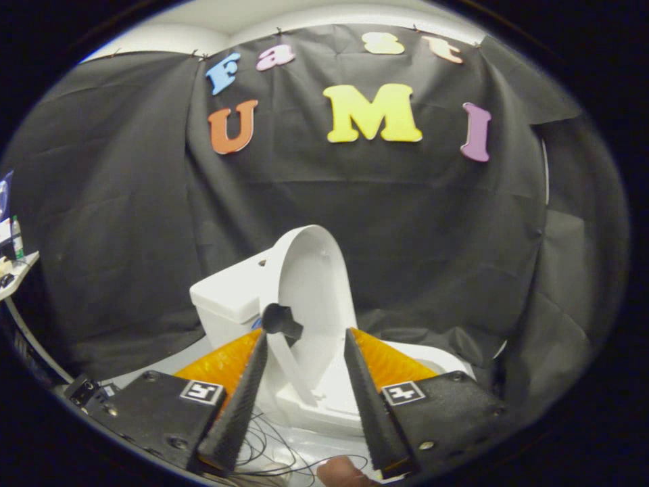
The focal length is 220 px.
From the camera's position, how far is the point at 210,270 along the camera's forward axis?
1184mm

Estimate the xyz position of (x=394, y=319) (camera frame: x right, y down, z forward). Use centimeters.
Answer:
(39.4, 47.9, 109.7)

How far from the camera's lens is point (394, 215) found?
0.91 meters

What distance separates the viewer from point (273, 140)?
0.91m

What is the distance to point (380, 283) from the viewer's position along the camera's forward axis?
1.05m

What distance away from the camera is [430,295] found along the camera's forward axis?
990mm

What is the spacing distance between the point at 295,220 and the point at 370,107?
2.294 feet

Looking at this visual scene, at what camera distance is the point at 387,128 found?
744 mm

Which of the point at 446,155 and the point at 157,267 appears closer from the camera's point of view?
the point at 446,155

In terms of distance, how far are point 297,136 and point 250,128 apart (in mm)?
246

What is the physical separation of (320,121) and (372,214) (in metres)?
0.53

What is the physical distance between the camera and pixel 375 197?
2.940 ft

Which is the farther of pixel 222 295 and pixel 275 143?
pixel 275 143

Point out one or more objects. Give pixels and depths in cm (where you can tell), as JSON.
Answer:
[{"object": "small shelf", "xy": [17, 271]}, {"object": "black knob", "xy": [278, 319]}, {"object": "small white toilet", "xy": [226, 297], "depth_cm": 29.7}]

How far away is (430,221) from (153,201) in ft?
4.39

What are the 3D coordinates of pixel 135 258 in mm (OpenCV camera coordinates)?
(-958, 85, 790)

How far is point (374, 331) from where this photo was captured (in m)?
1.12

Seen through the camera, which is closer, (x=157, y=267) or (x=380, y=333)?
(x=157, y=267)
